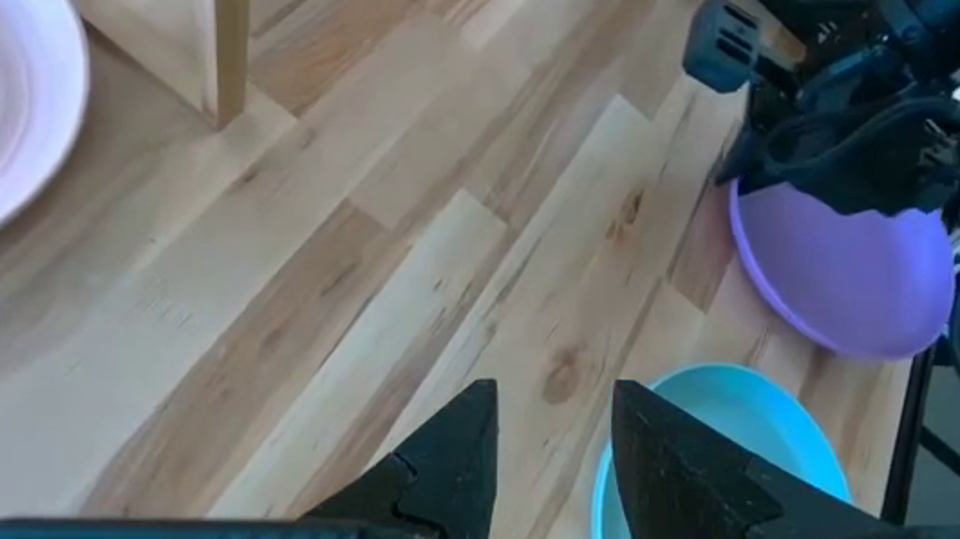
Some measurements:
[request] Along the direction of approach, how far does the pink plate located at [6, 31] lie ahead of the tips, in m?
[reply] Along the gripper's pointing direction, the pink plate located at [6, 31] lies ahead of the fingertips by 0.183 metres.
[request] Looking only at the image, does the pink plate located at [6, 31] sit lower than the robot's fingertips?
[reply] No.
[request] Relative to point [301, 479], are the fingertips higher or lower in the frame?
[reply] The fingertips are higher in the frame.
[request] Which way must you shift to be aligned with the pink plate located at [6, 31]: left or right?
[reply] The pink plate located at [6, 31] is positioned to the gripper's left.
